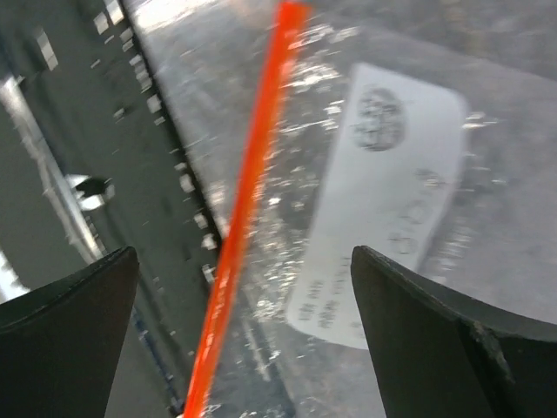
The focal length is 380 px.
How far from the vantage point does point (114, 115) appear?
0.175 metres

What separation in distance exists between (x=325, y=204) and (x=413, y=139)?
51 mm

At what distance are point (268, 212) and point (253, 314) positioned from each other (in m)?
0.061

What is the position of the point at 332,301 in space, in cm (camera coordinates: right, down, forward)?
(2.9, 5.1, 20.9)

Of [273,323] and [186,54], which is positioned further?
[273,323]

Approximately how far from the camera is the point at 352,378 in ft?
0.742

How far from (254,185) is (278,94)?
45mm

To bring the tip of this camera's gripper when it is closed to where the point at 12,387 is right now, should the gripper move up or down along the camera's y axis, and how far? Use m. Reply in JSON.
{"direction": "down", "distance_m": 0.017}

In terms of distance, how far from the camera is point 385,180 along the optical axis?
0.189m

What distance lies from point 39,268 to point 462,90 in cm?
23.3

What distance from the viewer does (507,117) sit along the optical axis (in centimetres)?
18.2

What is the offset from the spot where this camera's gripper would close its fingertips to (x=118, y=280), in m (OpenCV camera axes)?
(-0.040, 0.007, -0.027)

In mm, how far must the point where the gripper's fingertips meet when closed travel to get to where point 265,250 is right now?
51

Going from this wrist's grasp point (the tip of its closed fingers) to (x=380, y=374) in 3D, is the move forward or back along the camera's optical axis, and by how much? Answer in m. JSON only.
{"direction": "back", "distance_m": 0.028}

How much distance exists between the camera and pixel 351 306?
211 millimetres

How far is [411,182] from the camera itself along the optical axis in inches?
7.48

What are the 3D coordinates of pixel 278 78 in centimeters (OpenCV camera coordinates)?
(0.0, -6.0, 17.3)

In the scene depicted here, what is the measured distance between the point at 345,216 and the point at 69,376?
0.141m

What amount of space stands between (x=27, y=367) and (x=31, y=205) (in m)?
0.142

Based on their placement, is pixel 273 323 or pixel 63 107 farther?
pixel 273 323

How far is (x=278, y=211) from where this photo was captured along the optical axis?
19.3 cm

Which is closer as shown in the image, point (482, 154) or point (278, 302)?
point (482, 154)

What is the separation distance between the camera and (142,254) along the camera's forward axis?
198 mm

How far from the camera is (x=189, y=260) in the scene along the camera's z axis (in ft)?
0.654

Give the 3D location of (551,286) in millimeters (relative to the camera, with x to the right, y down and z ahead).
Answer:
(143, 41, 209)
